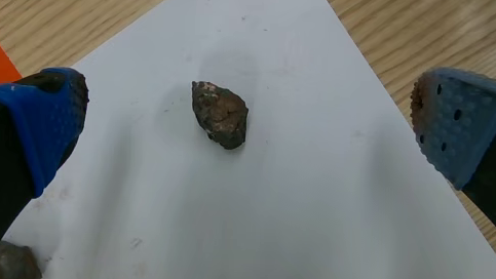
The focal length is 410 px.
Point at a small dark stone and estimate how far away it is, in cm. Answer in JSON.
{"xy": [220, 111], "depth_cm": 14.2}
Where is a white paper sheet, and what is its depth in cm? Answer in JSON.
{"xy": [326, 224], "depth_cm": 16.6}
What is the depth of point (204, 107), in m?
0.143
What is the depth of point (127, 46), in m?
0.161
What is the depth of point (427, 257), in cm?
16.7
